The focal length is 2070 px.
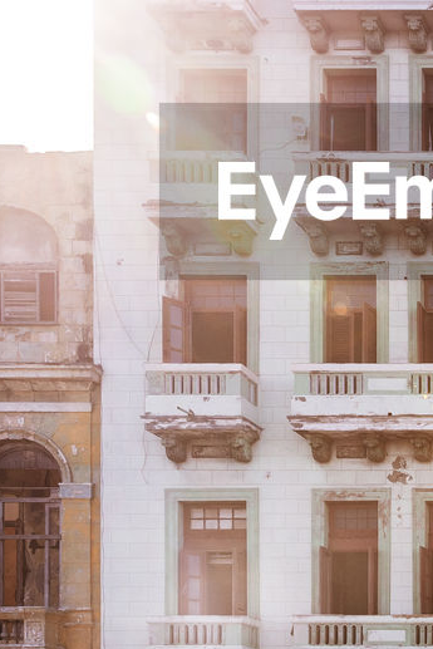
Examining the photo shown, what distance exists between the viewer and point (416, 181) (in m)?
44.0

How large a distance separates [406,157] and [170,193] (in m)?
5.15

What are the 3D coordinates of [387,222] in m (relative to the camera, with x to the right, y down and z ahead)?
(3.65, -2.17, 44.20)

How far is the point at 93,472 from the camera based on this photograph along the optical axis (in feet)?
148

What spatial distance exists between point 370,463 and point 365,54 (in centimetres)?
894

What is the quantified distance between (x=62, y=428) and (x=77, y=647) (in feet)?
15.2

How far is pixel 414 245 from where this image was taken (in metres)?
44.5

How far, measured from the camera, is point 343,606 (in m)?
44.8

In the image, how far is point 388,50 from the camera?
1776 inches

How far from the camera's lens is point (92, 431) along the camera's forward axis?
1776 inches

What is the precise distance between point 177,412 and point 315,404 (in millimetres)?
2891

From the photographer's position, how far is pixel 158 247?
148ft

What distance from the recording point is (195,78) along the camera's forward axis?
45.6 m

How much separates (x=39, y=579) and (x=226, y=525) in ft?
14.4

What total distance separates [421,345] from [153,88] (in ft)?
26.7

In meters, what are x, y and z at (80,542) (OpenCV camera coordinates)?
(-2.89, 4.66, 44.90)

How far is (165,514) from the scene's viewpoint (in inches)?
1762

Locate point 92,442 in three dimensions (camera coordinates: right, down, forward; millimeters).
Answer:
(-2669, 2531, 45069)
